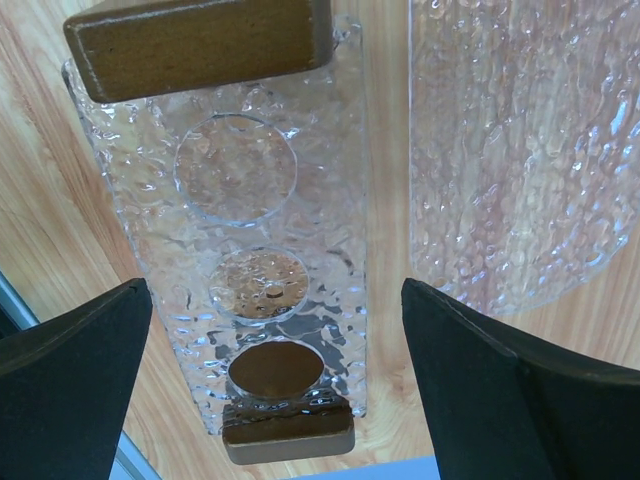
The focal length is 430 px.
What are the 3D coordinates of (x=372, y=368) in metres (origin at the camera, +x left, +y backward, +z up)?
(-0.034, -0.290, -0.085)

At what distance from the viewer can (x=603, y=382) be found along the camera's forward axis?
0.207 ft

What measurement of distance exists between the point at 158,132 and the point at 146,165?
11mm

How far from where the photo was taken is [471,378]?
10.0cm

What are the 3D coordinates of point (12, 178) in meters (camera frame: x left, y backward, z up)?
(0.140, -0.181, 0.028)

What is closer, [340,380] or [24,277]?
[340,380]

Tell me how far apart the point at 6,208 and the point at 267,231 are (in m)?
0.143

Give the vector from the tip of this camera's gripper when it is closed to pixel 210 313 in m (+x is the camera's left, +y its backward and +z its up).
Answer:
(0.019, -0.005, -0.010)

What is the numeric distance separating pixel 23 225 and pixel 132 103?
13.6cm

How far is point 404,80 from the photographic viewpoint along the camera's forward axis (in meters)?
0.181

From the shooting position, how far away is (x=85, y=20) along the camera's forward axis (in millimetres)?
85

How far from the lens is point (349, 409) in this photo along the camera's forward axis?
19.7cm

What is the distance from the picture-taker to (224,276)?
144 mm

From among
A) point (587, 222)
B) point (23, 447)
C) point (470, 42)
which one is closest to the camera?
point (23, 447)

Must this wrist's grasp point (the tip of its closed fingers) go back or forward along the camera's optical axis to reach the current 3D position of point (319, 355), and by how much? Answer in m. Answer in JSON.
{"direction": "forward", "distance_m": 0.027}

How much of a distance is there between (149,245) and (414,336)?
0.293 feet

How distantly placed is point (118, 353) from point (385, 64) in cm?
14.6

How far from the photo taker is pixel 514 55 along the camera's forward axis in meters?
0.181

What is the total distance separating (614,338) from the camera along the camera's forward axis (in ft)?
0.986

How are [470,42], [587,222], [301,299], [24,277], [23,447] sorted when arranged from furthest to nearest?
[587,222] > [24,277] > [470,42] > [301,299] > [23,447]

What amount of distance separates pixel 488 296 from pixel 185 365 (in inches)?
7.08

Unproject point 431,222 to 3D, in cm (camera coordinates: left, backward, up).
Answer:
(-5.6, -22.6, 0.9)

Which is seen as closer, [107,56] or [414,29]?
[107,56]

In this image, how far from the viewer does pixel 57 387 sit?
0.271 feet

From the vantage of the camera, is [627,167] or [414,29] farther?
[627,167]

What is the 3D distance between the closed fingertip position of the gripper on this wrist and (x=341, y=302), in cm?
3.1

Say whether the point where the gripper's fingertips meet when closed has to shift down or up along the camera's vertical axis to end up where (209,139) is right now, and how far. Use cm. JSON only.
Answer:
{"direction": "up", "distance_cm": 4.4}
